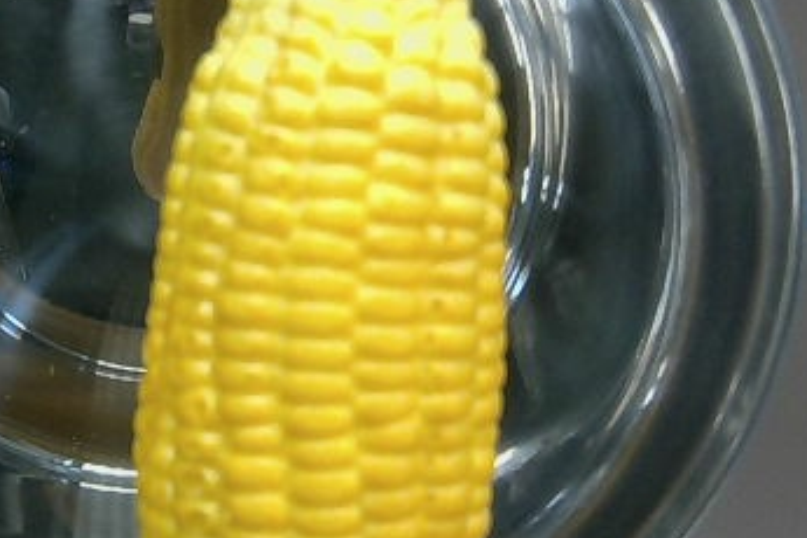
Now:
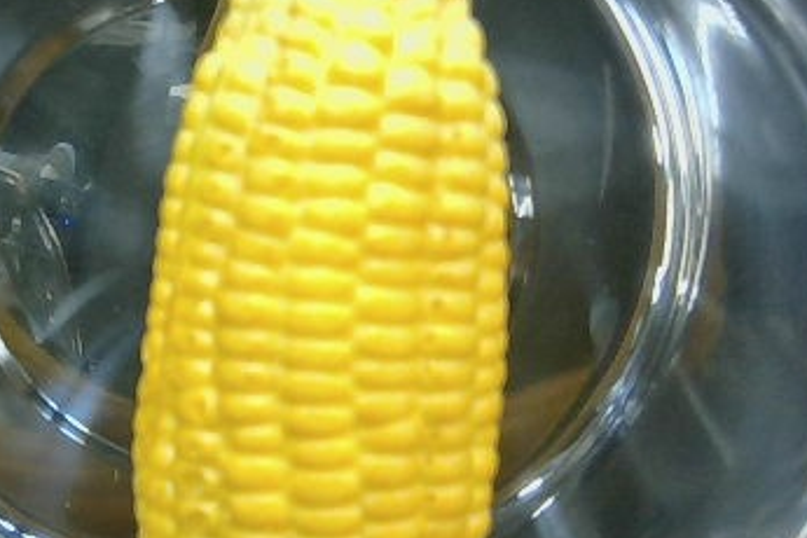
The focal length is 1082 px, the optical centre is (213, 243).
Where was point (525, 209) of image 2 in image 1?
hidden
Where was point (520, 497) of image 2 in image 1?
hidden
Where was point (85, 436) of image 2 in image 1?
[21, 332]
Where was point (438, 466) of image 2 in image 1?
moved
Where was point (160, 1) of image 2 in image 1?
out of view
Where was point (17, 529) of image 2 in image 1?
out of view
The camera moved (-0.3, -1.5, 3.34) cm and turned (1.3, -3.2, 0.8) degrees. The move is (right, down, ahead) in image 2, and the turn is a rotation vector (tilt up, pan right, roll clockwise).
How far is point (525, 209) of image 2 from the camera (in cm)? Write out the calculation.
In image 1: hidden, so can't triangulate
Depth ~ 25.4 cm
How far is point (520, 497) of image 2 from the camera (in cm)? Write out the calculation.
In image 1: hidden, so can't triangulate
Depth ~ 26.8 cm
